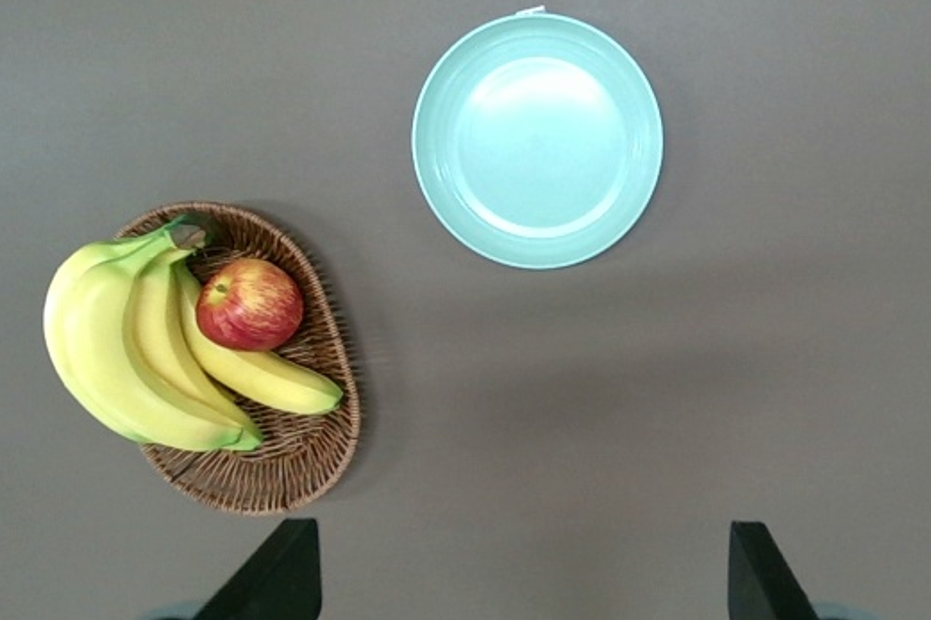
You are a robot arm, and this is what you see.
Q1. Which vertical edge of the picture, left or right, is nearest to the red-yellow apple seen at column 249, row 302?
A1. Left

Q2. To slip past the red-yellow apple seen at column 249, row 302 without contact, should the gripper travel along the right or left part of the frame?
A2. Right

